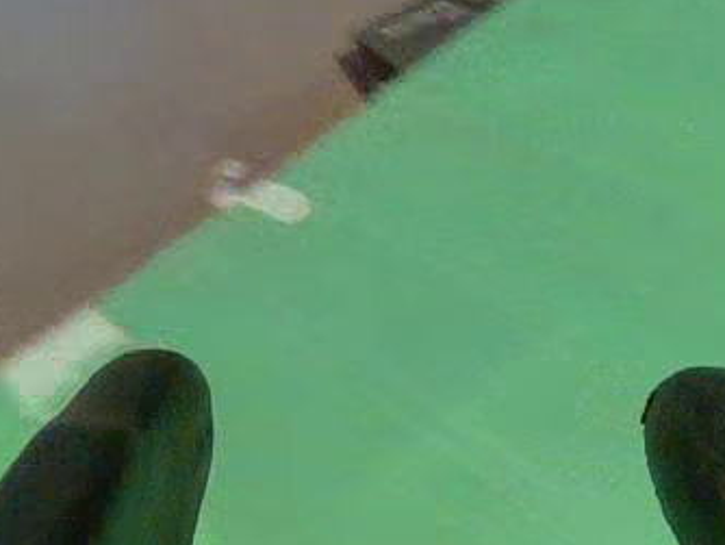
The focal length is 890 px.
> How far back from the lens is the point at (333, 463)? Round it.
29 centimetres
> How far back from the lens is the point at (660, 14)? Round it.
42 centimetres
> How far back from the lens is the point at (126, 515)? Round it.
7 centimetres
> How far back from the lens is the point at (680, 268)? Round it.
31 centimetres
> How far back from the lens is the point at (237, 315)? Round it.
35 centimetres
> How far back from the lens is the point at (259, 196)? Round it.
40 centimetres
